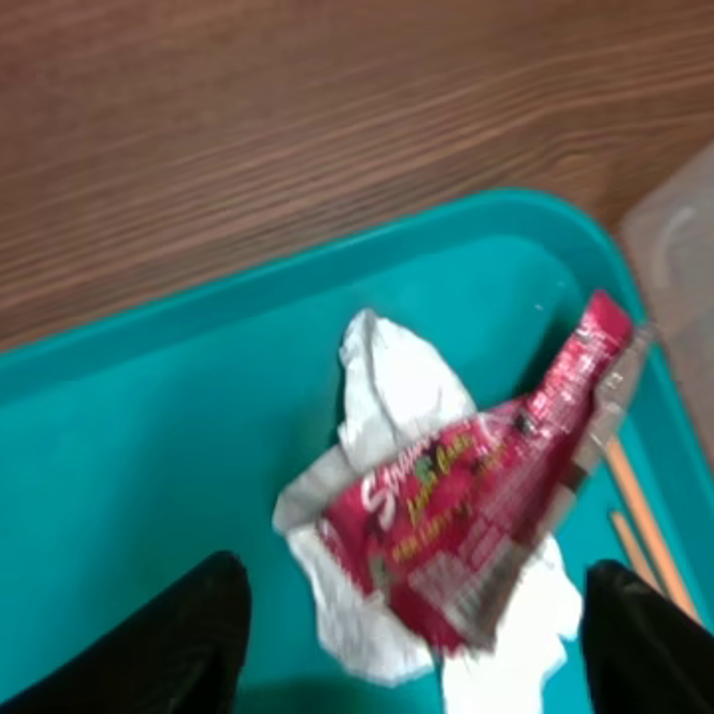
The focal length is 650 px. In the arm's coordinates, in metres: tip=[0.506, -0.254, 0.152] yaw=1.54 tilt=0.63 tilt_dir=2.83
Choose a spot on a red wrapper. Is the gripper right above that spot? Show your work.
Red wrapper: at (431, 528)
Going straight down, the gripper lands at: (347, 516)
Gap right in the picture ≈ 0.028 m
Gap up in the picture ≈ -0.004 m
Picture right, in the arm's axes = (cos(yaw), sin(yaw)) = (cos(1.54), sin(1.54)) = (0.031, 1.000)
Picture up, in the arm's axes = (-sin(yaw), cos(yaw)) = (-1.000, 0.031)
Move = gap right × picture right + gap up × picture up = 0.028 × (0.031, 1.000) + (-0.004) × (-1.000, 0.031) = (0.005, 0.028) m
Target = tip + move = (0.506, -0.254) + (0.005, 0.028) = (0.511, -0.226) m
Length of the move = √(0.005² + 0.028²) = 0.028 m
Lined up (within 0.02 m)? 0.028 ≥ 0.02, so no
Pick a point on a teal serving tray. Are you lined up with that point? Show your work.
Teal serving tray: at (22, 488)
Going straight down, the gripper lands at: (347, 516)
Gap right in the picture ≈ -0.106 m
Gap up in the picture ≈ 0.006 m
Picture right, in the arm's axes = (cos(yaw), sin(yaw)) = (cos(1.54), sin(1.54)) = (0.031, 1.000)
Picture up, in the arm's axes = (-sin(yaw), cos(yaw)) = (-1.000, 0.031)
Move = gap right × picture right + gap up × picture up = -0.106 × (0.031, 1.000) + 0.006 × (-1.000, 0.031) = (-0.009, -0.106) m
Target = tip + move = (0.506, -0.254) + (-0.009, -0.106) = (0.497, -0.360) m
Length of the move = √((-0.009)² + (-0.106)²) = 0.106 m
Lined up (within 0.02 m)? 0.106 ≥ 0.02, so no
